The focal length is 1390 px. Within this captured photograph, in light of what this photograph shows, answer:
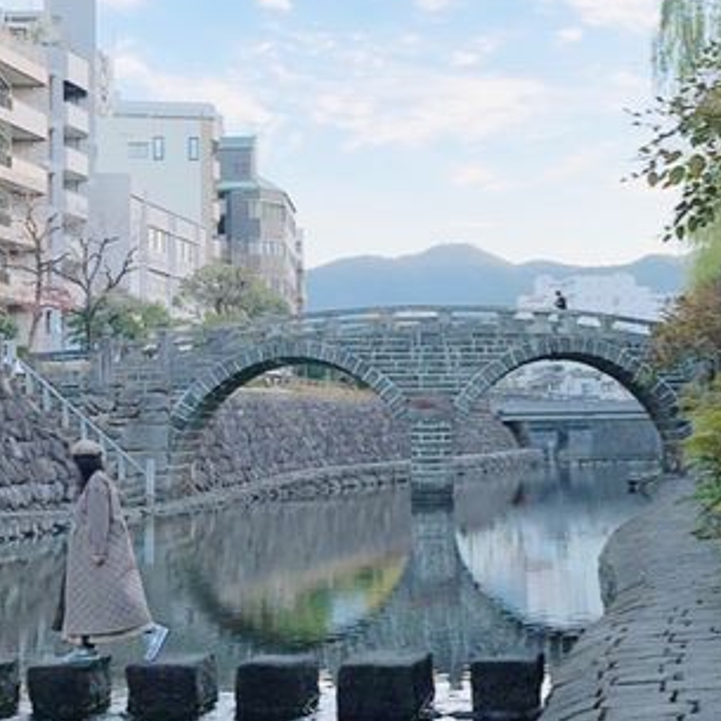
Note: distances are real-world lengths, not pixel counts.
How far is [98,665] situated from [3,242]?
3558cm

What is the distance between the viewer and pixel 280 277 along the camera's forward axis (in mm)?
73713

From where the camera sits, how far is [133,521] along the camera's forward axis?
26551mm

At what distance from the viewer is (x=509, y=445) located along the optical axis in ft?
194

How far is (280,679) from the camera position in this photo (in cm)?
790

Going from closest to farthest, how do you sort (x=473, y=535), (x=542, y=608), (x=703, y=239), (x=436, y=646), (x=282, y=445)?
1. (x=436, y=646)
2. (x=542, y=608)
3. (x=703, y=239)
4. (x=473, y=535)
5. (x=282, y=445)

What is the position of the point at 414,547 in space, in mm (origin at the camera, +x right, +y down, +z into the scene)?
(877, 3016, 22299)

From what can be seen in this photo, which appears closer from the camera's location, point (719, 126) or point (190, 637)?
point (719, 126)

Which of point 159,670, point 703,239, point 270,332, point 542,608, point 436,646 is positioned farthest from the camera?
point 270,332

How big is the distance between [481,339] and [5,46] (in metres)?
17.8

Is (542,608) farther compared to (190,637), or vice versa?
(542,608)

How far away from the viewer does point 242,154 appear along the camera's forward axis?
7769cm

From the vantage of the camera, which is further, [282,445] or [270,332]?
[282,445]

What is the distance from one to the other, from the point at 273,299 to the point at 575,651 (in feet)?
159

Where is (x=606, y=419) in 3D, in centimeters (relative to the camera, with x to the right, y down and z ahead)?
(1046, 253, 5899)

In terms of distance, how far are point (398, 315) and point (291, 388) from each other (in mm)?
11941

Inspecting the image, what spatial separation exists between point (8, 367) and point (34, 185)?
54.1 feet

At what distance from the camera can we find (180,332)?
33514 mm

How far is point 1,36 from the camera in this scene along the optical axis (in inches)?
1669

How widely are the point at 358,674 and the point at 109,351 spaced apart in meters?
25.6

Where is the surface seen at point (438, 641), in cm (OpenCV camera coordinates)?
(68, 245, 1200)

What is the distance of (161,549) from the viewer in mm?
20958

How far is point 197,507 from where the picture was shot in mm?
31329
